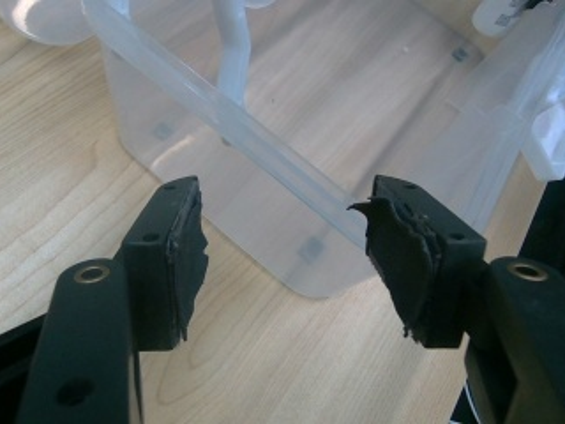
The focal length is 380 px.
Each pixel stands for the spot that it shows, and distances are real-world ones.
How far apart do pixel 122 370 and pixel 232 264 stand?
166 millimetres

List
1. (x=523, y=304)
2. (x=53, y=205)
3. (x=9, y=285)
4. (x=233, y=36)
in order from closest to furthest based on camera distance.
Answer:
(x=523, y=304), (x=233, y=36), (x=9, y=285), (x=53, y=205)

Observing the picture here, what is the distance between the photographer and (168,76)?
0.136 m

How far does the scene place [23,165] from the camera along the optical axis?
20.7 cm

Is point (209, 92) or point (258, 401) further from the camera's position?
point (258, 401)

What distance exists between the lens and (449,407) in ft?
0.714

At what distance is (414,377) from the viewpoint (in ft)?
0.719

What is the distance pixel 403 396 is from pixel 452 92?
0.247 m

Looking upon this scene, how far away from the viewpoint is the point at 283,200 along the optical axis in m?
0.242

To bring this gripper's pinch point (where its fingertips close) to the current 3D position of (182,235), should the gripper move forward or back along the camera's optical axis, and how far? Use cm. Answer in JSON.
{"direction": "back", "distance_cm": 3.0}

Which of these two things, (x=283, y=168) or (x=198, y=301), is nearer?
(x=283, y=168)

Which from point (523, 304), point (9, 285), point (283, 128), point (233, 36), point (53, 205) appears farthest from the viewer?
point (283, 128)

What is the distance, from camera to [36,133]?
0.216 m

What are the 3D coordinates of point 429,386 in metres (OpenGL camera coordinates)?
(0.083, -0.098, -0.220)

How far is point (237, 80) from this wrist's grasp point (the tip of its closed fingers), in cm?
6.1

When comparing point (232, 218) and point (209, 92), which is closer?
point (209, 92)

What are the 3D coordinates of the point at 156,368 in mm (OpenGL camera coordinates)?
(-62, -77, -184)

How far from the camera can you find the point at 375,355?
218 millimetres

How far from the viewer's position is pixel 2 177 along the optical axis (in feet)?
0.659

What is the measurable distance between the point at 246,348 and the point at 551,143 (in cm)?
21.2

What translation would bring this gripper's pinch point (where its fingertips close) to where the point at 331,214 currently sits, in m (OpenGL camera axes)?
(0.014, 0.007, -0.020)

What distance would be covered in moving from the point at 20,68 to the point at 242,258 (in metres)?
0.185

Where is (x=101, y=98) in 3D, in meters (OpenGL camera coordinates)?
(-0.116, 0.073, -0.238)

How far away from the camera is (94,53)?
250 mm

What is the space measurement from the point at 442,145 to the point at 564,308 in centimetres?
24.9

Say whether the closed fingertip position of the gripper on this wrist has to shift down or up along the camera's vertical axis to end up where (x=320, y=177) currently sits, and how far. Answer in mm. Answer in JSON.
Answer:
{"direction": "up", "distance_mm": 19}

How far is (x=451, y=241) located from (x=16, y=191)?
0.711 feet
